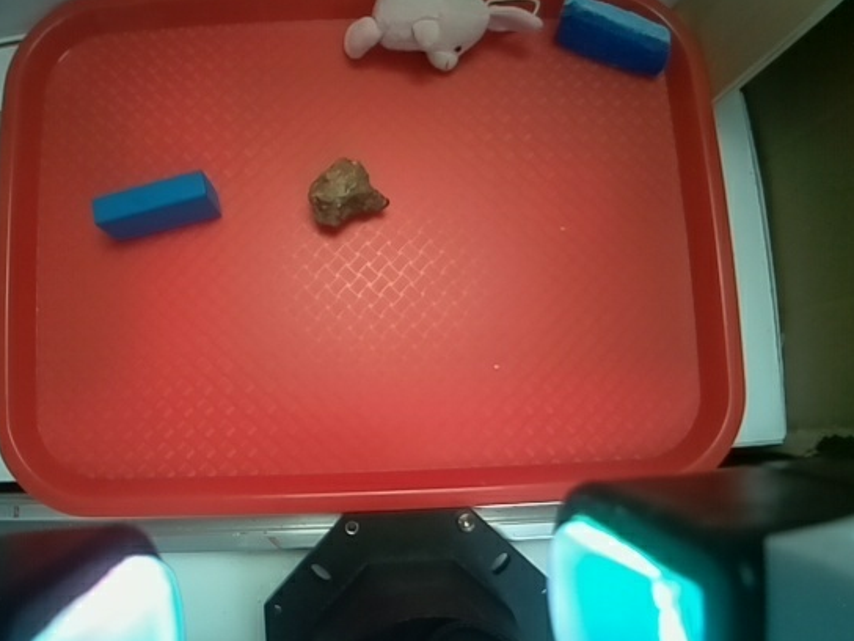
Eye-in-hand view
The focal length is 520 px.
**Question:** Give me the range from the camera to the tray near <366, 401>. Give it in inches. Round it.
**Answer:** 11 inches

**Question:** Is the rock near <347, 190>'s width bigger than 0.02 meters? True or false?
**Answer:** True

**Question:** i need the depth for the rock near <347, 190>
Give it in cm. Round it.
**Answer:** 27 centimeters

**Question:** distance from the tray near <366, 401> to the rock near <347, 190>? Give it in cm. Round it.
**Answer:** 11 centimeters

